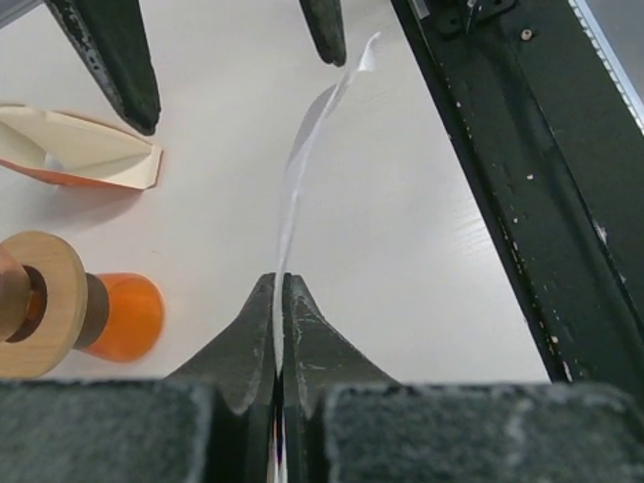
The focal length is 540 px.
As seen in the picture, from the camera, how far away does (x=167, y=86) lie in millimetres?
598

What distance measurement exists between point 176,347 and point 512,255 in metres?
0.32

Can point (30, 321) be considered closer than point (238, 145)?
Yes

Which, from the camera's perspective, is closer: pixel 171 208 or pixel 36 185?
pixel 171 208

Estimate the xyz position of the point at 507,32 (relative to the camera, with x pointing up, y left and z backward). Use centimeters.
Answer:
(18.6, -16.4, -48.0)

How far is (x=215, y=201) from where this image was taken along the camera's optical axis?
54.3 centimetres

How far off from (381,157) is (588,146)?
168 millimetres

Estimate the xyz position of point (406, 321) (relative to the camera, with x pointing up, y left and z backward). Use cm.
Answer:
(-6.6, -7.0, -45.8)

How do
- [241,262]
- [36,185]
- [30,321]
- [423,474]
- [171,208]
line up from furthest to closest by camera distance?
[36,185] → [171,208] → [241,262] → [30,321] → [423,474]

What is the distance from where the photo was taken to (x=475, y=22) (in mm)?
488

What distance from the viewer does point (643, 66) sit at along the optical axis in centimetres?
43.9

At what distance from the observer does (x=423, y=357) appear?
1.467 feet

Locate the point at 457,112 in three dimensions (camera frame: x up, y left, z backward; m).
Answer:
(0.116, -0.121, -0.484)

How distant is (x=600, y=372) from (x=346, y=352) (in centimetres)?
37.5

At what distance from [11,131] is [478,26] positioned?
47.5cm

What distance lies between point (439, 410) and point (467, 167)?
0.46 meters

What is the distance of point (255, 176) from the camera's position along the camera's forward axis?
534mm

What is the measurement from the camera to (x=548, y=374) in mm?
417

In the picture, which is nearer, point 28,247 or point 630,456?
point 630,456

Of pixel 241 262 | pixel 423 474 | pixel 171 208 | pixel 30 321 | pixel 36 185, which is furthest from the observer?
pixel 36 185

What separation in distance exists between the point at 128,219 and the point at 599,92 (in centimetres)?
46.5

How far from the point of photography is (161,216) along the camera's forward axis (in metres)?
0.56

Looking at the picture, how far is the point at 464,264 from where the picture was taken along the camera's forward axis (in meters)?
0.45
